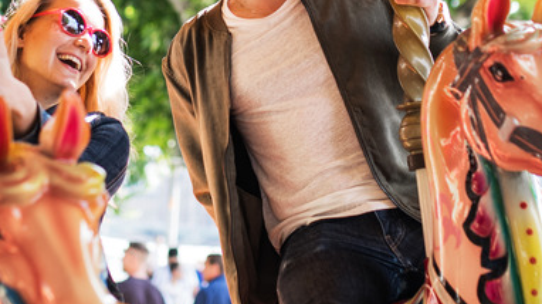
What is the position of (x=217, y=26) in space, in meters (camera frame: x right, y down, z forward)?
(-0.16, -0.37, 3.07)

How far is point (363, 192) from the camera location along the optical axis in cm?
276

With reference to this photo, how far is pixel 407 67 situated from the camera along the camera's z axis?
8.39 ft

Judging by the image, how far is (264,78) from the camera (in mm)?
2954

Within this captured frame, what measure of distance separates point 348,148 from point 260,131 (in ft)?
0.89

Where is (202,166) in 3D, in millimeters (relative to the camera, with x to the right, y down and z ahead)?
(-214, 46, 3240)

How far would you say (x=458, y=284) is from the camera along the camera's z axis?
2.26 m

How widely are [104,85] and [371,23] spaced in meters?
0.77

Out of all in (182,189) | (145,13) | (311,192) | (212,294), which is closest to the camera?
(311,192)

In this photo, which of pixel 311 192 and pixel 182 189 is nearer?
pixel 311 192

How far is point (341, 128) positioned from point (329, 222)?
28 centimetres

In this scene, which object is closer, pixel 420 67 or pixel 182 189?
pixel 420 67

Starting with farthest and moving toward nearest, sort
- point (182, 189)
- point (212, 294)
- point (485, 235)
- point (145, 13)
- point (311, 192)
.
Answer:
1. point (182, 189)
2. point (145, 13)
3. point (212, 294)
4. point (311, 192)
5. point (485, 235)

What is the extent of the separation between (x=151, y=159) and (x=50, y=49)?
13744 mm

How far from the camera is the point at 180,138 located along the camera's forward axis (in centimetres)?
330

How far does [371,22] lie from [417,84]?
1.54ft

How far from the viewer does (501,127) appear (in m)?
2.15

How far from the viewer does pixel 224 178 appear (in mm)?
2964

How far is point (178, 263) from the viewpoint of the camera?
11.2m

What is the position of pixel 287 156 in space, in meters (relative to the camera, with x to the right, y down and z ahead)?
(0.04, 0.01, 2.89)

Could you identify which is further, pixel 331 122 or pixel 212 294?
pixel 212 294

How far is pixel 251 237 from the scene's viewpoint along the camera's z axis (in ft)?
9.92

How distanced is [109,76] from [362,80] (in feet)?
2.28
